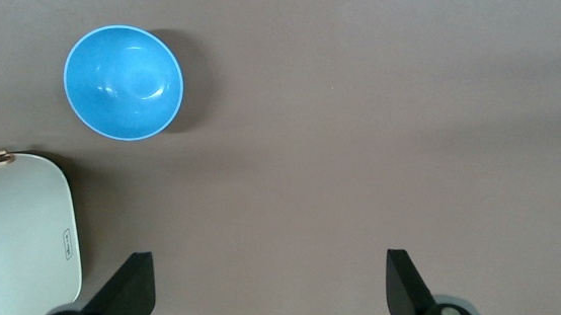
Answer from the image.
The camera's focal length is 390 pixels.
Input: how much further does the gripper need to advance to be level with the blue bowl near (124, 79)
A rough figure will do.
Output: About 0.33 m
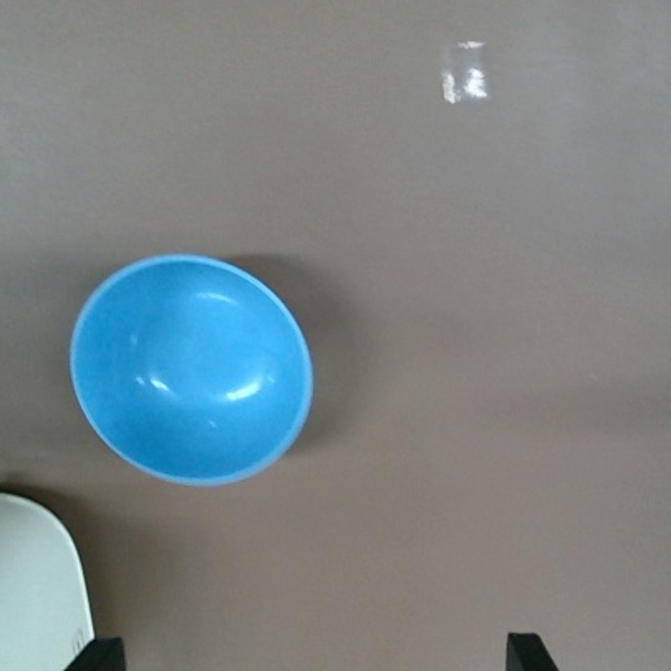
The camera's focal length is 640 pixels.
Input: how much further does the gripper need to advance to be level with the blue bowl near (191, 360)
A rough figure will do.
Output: About 0.25 m
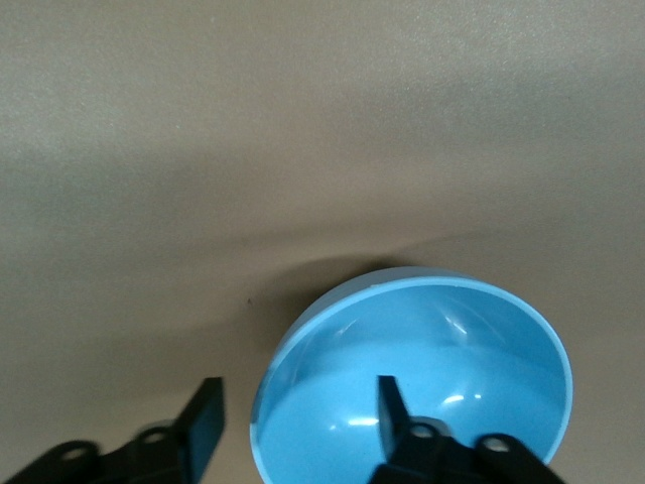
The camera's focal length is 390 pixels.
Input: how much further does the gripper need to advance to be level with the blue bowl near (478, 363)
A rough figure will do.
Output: About 0.03 m
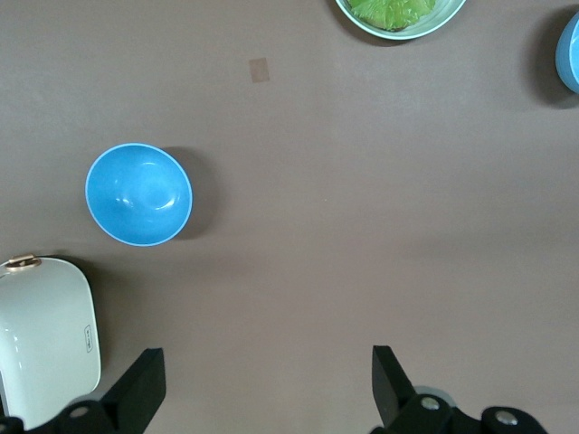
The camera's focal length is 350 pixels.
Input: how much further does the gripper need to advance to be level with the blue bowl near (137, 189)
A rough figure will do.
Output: About 0.33 m
